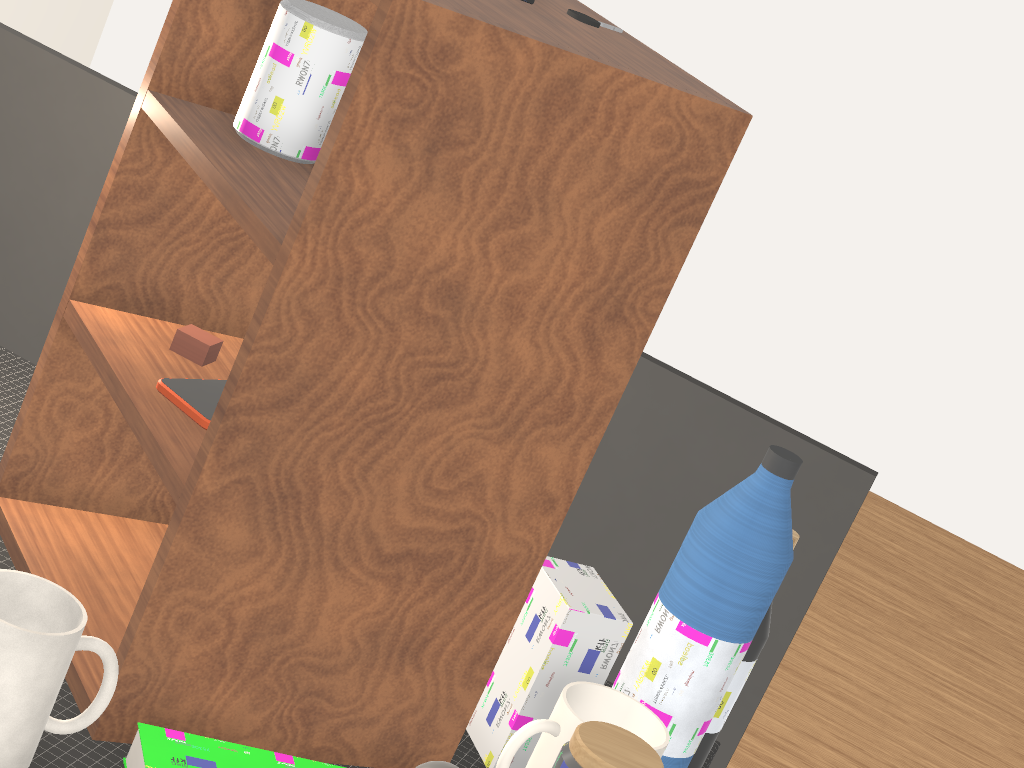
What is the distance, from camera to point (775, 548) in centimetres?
164.6

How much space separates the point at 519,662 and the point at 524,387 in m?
0.281

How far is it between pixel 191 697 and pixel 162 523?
33.9 centimetres

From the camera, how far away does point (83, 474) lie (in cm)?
170.9

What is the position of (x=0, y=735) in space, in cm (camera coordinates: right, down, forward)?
(-33.5, 23.0, 132.3)

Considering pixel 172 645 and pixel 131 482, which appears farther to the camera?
pixel 131 482

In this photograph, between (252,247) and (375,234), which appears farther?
(252,247)

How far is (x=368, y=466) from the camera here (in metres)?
1.427

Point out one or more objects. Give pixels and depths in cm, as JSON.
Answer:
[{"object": "can", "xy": [299, 80], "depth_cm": 152.8}, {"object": "key", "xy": [590, 20], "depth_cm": 153.1}]

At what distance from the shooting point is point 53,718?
137.5 cm

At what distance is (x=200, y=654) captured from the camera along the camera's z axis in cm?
143.8

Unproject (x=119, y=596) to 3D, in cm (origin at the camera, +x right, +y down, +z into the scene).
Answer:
(-31.3, 16.9, 161.0)

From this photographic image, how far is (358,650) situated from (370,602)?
1.64 inches

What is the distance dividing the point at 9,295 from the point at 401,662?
0.908m

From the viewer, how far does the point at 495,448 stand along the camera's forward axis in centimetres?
146.9

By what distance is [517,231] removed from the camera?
1.391m

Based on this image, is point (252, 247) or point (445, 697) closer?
point (445, 697)

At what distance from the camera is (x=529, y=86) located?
1.343 metres
